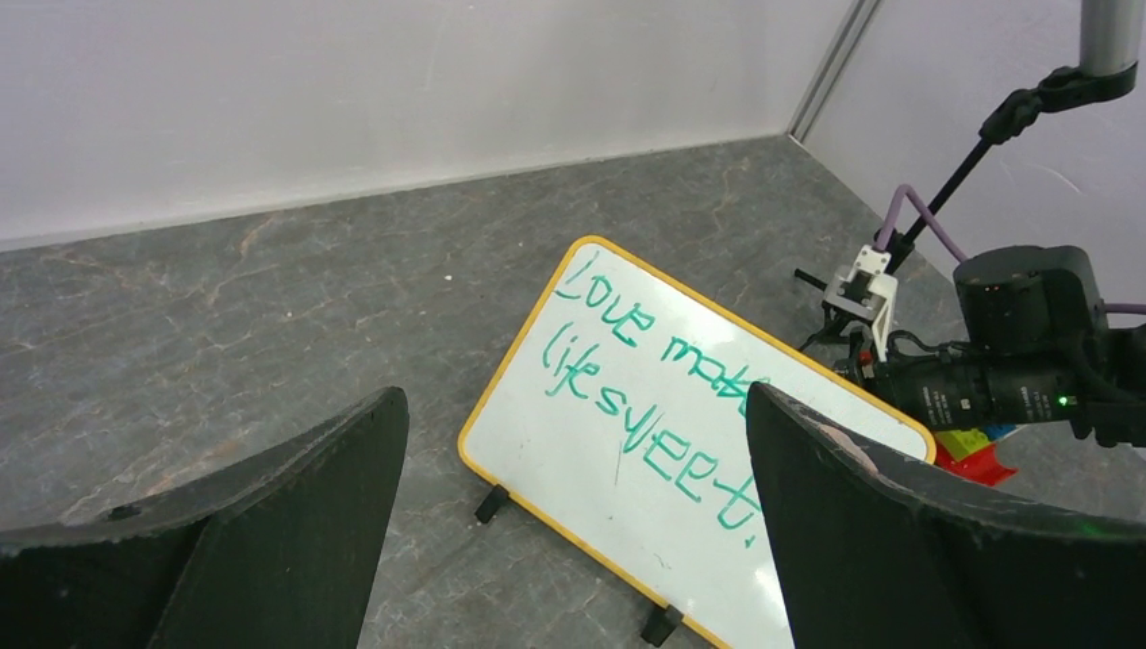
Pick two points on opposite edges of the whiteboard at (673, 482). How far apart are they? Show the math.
Actual size ≈ 20.9 cm
Opposite edges: (619, 574), (763, 333)
Apparent size = √((763 - 619)² + (574 - 333)²) = 281 px
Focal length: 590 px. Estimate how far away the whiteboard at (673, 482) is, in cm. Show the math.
Distance from the camera = focal length × actual size / apparent size = 590 × 20.9 / 281 = 43.9 cm
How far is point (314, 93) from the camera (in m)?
0.588
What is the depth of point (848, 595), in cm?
9.2
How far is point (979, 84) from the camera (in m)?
0.739
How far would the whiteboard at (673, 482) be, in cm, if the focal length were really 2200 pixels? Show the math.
Distance from the camera = focal length × actual size / apparent size = 2200 × 20.9 / 281 = 163.6 cm
